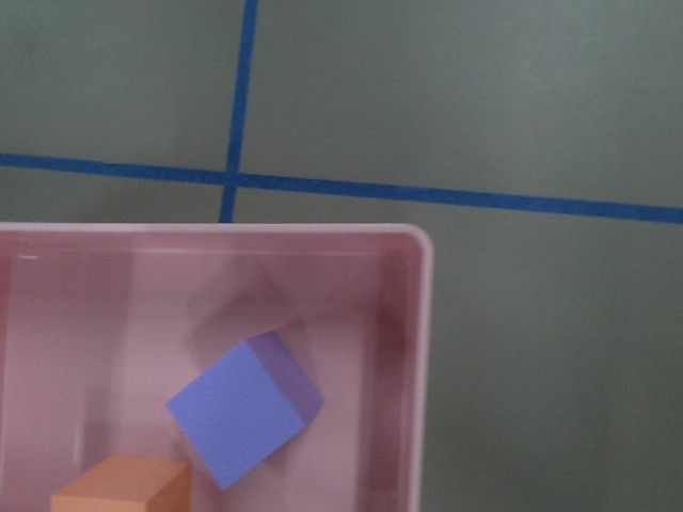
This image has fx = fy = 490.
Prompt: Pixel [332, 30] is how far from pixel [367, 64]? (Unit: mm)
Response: Approx. 34 millimeters

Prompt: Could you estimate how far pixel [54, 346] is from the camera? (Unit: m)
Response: Approx. 0.336 meters

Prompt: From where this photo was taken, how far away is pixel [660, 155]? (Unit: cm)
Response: Approx. 30.4 centimeters

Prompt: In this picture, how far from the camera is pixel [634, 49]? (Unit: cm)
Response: Approx. 30.7 centimeters

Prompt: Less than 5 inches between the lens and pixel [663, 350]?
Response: No

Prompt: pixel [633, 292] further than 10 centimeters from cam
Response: Yes

